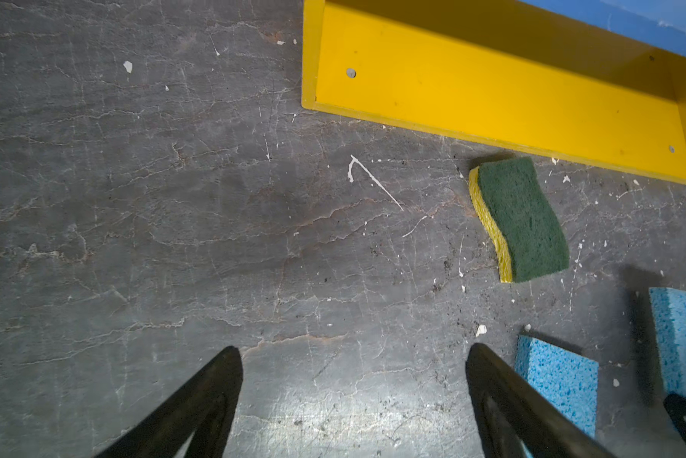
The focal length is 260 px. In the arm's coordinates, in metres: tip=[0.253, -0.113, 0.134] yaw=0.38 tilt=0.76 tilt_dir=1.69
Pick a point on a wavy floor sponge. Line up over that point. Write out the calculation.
Wavy floor sponge: pixel (521, 220)
Going straight down, the gripper lands at: (320, 325)
Error right in the picture ~ 0.186 m
Error up in the picture ~ 0.086 m
Picture right, in the arm's axes = (cos(yaw), sin(yaw)) = (cos(0.38), sin(0.38)) = (0.929, 0.371)
Picture up, in the arm's axes = (-sin(yaw), cos(yaw)) = (-0.371, 0.929)
Move = error right * picture right + error up * picture up = 0.186 * (0.929, 0.371) + 0.086 * (-0.371, 0.929) = (0.141, 0.149) m
Target = tip + move = (0.253, -0.113) + (0.141, 0.149) = (0.394, 0.036) m
Length of the move = sqrt(0.141**2 + 0.149**2) = 0.205 m
Lined up before the move (within 0.02 m)? 0.205 >= 0.02, so no
